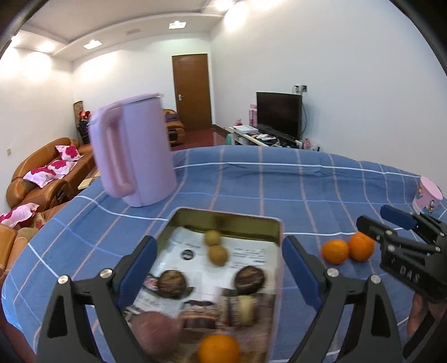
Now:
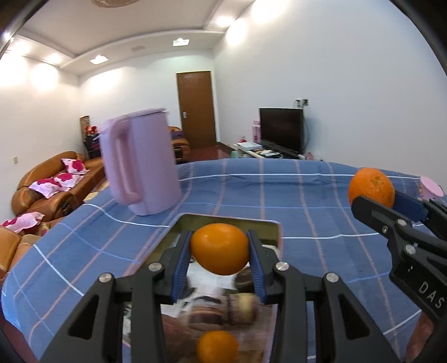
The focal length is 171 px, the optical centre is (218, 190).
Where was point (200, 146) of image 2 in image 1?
[195, 128]
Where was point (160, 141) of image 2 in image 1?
[154, 128]
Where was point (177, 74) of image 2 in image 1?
[173, 57]
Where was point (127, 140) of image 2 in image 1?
[119, 128]
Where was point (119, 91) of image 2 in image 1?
[113, 75]
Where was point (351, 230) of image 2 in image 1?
[350, 226]
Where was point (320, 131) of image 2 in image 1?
[319, 118]
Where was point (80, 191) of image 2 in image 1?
[75, 177]
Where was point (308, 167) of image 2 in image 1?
[309, 157]
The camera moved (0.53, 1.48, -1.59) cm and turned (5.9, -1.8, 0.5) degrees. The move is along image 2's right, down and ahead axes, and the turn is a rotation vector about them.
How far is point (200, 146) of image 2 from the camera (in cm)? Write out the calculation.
In image 1: (195, 128)
Lens distortion: small
With the camera's turn undone = (195, 128) rotated by (-5.9, 1.8, -0.5) degrees = (201, 148)
Disparity in y = 148 - 146 = 2 px, too small to triangulate
Depth ≈ 432.9 cm
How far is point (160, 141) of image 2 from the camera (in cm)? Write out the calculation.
In image 1: (154, 128)
Lens distortion: too large to triangulate
Depth ≈ 31.5 cm
